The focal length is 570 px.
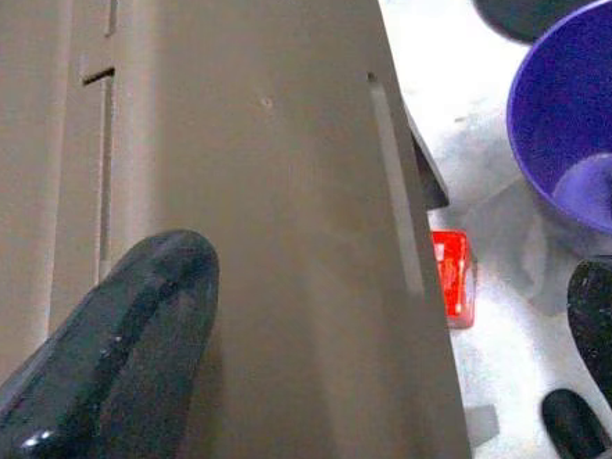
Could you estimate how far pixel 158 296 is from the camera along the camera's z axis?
0.08 meters

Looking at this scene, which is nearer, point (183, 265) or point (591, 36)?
point (183, 265)

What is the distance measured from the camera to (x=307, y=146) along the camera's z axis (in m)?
0.21

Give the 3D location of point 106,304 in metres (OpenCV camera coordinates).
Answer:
(-0.025, 0.009, 0.073)

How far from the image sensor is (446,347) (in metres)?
0.28

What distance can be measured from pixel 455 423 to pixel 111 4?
22.5cm

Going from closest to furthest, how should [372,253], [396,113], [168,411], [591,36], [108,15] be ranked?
[168,411], [108,15], [372,253], [396,113], [591,36]

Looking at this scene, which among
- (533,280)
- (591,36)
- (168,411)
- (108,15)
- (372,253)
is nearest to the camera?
(168,411)

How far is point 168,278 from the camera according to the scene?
0.08 meters

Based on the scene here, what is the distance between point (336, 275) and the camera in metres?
0.20

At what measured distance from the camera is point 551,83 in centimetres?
60.7

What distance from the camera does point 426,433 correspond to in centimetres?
23.1

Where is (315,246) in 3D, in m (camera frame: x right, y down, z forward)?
(0.003, 0.006, 0.196)

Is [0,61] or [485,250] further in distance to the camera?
[485,250]

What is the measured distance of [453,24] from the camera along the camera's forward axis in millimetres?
926

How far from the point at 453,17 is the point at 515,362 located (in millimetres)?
570

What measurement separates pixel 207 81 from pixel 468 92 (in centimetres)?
77.5

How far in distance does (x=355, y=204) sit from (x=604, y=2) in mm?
471

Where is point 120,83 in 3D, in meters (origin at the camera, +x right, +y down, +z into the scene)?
(-0.052, -0.041, 0.166)

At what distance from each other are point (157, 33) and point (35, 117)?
0.149 feet

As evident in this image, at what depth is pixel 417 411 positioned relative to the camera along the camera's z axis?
0.752 feet

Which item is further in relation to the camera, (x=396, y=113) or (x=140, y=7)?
(x=396, y=113)

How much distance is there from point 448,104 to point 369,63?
61.8 cm
